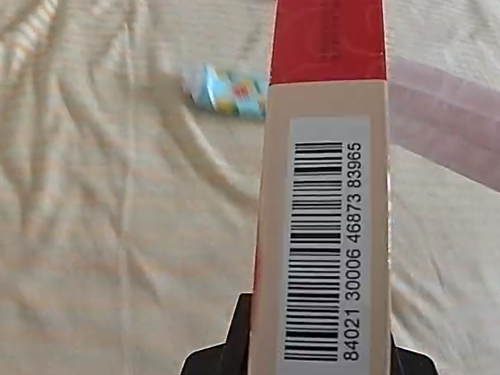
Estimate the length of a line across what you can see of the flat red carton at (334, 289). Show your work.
Real span ≈ 2.1 cm
Endpoints: (252, 287), (388, 291)
Span in pixels = √((388 - 252)² + (291 - 287)²) = 136 px
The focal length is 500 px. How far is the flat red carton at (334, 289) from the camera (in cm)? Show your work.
Distance = focal length · real span / span in pixels = 500 · 2.1 / 136 = 7.7 cm
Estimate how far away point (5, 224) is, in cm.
21.7
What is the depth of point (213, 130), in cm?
28.7
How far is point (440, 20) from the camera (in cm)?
43.5
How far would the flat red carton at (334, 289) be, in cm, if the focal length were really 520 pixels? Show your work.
Distance = focal length · real span / span in pixels = 520 · 2.1 / 136 = 8.0 cm
